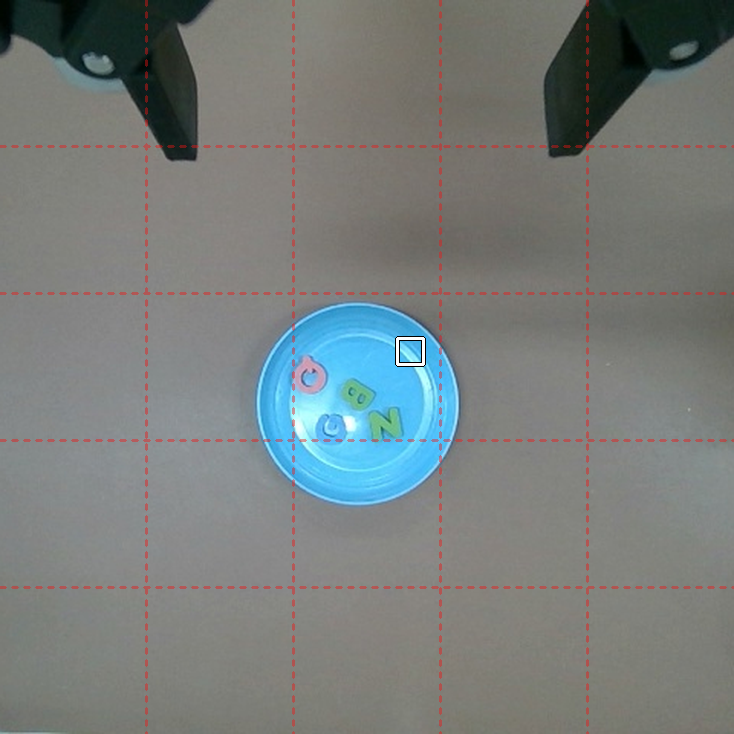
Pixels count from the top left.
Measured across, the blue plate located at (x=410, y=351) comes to 7.9 inches.
